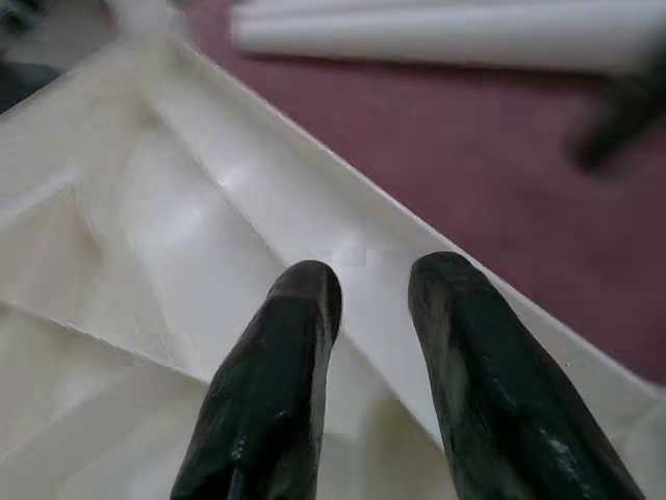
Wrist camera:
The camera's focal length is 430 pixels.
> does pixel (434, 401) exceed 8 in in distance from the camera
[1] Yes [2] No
[2] No
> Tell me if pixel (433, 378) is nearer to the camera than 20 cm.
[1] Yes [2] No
[1] Yes
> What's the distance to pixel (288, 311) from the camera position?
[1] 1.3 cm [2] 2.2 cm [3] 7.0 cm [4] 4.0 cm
[3] 7.0 cm
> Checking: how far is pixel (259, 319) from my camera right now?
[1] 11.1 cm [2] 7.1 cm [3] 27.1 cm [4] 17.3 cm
[2] 7.1 cm
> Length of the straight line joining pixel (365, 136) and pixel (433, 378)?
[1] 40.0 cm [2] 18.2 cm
[2] 18.2 cm
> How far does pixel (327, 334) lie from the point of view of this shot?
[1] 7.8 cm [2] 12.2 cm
[1] 7.8 cm
